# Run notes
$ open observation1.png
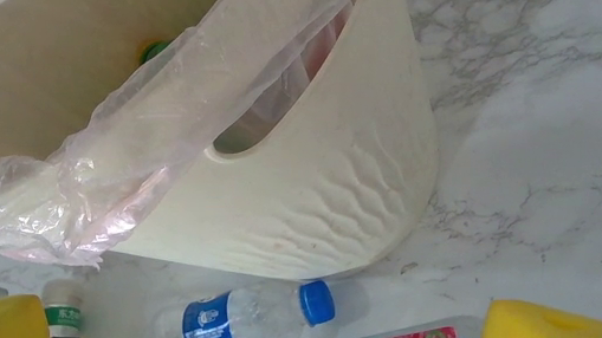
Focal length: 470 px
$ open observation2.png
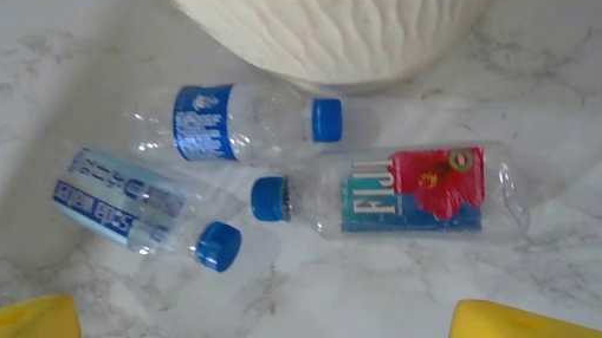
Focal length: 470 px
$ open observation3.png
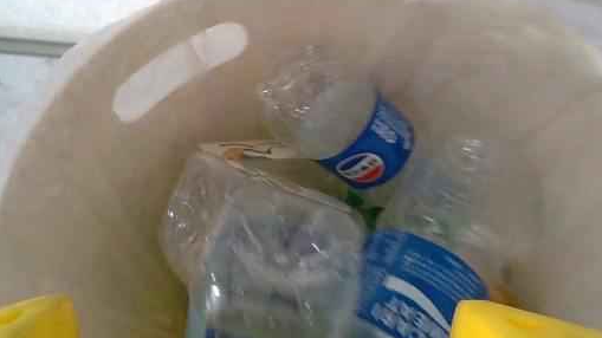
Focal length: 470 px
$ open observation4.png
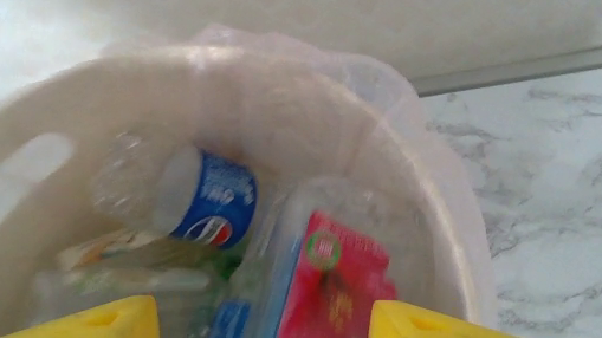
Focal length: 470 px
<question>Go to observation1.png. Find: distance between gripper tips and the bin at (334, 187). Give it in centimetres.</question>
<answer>13.4 cm.</answer>
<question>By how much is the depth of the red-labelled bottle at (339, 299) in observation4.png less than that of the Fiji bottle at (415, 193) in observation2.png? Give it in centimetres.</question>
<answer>10.6 cm.</answer>
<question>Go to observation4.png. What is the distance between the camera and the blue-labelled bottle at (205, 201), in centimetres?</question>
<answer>26.4 cm.</answer>
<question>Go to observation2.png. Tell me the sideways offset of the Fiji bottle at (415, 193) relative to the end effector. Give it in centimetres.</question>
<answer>8.5 cm to the right.</answer>
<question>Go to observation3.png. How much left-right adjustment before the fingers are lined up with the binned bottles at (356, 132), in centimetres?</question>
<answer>5.0 cm to the right.</answer>
